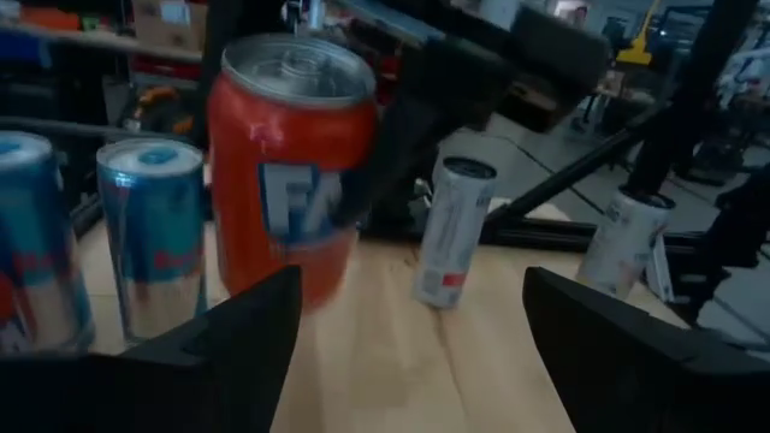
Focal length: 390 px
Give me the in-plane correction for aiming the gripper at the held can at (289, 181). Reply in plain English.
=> Lining up the fingers on the held can at (289, 181) means moving them 44 millimetres to the left and 23 millimetres up.
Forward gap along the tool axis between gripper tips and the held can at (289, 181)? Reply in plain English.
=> The remaining forward travel before the fingers are even with the held can at (289, 181) is 32 millimetres.
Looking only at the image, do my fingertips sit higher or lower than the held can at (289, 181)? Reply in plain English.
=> The fingertips are lower in the image.
